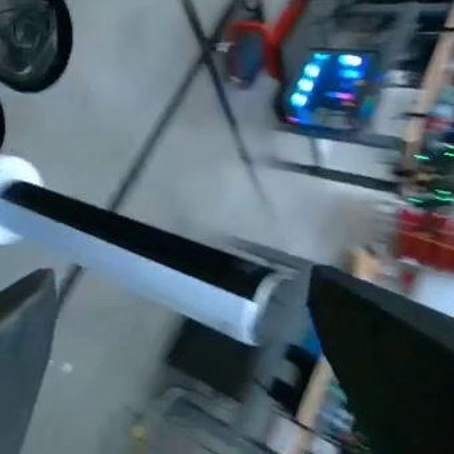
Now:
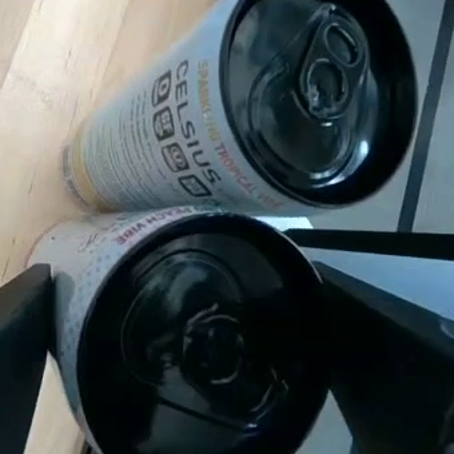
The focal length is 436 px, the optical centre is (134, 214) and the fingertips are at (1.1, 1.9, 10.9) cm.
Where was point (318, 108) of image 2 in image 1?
[21, 42]
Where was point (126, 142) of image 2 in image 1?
out of view
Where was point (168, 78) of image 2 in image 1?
out of view
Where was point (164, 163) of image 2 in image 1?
out of view
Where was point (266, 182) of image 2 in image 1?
out of view
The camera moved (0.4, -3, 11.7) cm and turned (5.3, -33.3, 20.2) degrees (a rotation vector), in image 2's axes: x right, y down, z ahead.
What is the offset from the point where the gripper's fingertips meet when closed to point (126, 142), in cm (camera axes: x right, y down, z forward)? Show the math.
In image 1: out of view, so can't triangulate
Depth by eye: about 13.1 cm
Right of the camera = (x - centre x) * depth / focal length = (126 - 134) * 13.1 / 436 = -0.2 cm
Down from the camera = (y - centre y) * depth / focal length = (142 - 214) * 13.1 / 436 = -2.2 cm
From the fingertips = (right, down, depth) - fingertips = (-0.2, -2.2, 13.1) - (1.1, 1.9, 10.9) = (-1.3, -4.1, 2.2) cm
Between the fingers? no
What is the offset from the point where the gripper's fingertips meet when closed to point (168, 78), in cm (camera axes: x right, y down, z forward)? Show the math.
In image 1: out of view, so can't triangulate
Depth by eye: about 10.7 cm
Right of the camera = (x - centre x) * depth / focal length = (168 - 134) * 10.7 / 436 = 0.8 cm
Down from the camera = (y - centre y) * depth / focal length = (78 - 214) * 10.7 / 436 = -3.3 cm
From the fingertips = (right, down, depth) - fingertips = (0.8, -3.3, 10.7) - (1.1, 1.9, 10.9) = (-0.3, -5.2, -0.2) cm
Between the fingers? no
